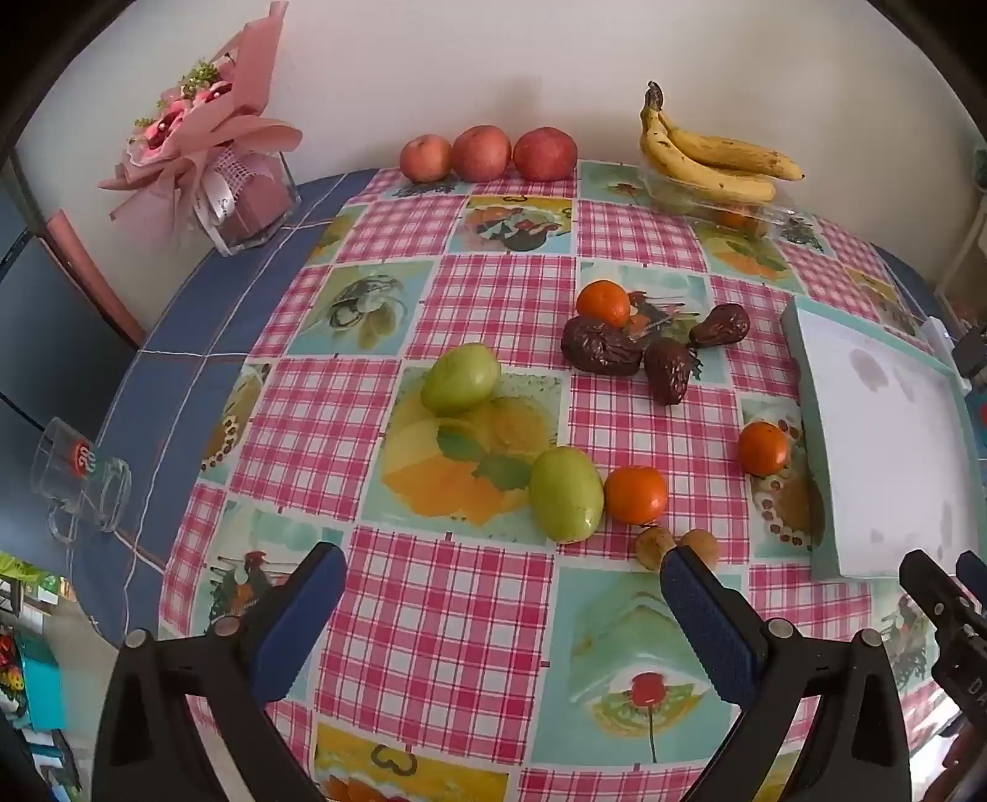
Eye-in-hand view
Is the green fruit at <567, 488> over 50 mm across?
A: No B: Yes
A
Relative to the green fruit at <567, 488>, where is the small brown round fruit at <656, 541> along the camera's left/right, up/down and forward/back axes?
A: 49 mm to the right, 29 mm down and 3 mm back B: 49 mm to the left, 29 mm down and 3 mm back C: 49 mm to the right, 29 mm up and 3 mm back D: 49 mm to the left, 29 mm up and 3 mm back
A
